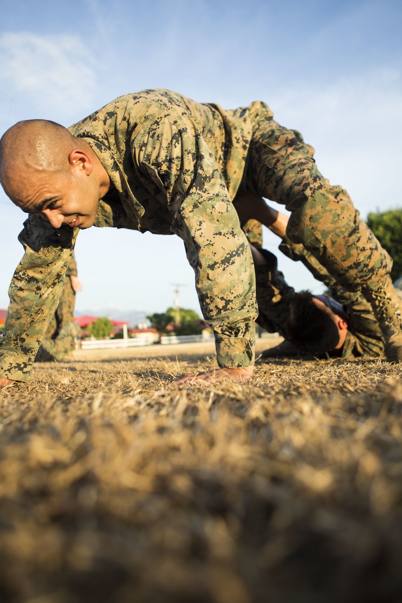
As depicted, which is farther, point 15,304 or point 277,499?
point 15,304

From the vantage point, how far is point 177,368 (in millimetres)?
2501

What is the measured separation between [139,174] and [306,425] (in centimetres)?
171

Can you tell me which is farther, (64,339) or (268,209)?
(64,339)

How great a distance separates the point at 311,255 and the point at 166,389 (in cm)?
254

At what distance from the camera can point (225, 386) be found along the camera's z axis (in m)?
1.35

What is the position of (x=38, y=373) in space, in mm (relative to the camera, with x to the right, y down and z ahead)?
(-1145, 508, 2940)

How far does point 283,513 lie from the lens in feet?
1.53

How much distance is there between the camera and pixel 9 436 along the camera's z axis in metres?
0.82

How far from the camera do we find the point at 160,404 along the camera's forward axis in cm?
117

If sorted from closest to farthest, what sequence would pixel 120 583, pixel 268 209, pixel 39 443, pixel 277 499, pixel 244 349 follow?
pixel 120 583 → pixel 277 499 → pixel 39 443 → pixel 244 349 → pixel 268 209

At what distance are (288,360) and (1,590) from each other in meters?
3.32

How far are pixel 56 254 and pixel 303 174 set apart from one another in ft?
4.78

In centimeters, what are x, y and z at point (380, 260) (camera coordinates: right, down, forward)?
(110, -25, 253)

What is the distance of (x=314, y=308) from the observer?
347 centimetres

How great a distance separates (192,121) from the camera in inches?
82.5

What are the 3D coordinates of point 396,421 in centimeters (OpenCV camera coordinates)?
(36, 22, 77)

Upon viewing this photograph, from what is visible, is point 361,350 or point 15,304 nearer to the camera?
point 15,304

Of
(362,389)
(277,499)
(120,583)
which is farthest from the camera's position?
(362,389)

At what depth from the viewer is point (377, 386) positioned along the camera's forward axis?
1242 mm

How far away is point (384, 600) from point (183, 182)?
5.56 ft

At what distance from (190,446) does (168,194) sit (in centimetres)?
149

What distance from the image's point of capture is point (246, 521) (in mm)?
482
